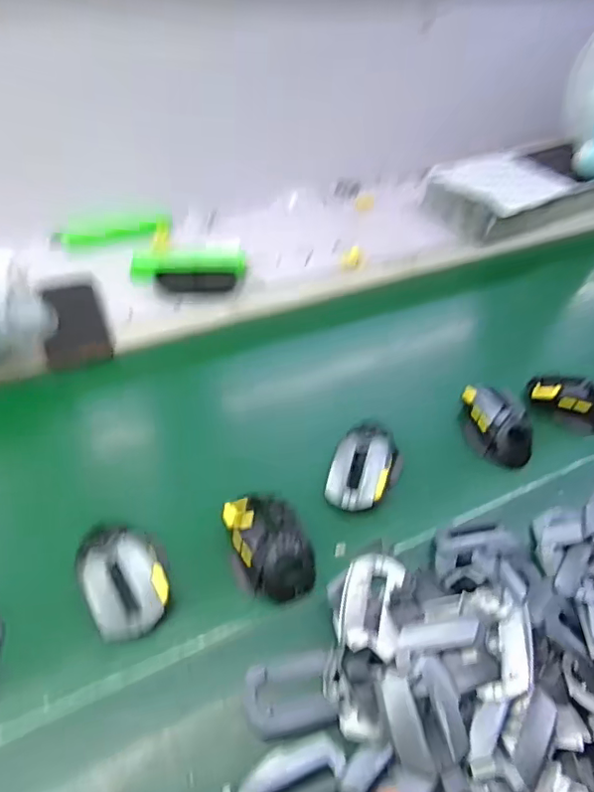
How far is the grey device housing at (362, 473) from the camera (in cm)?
59.4
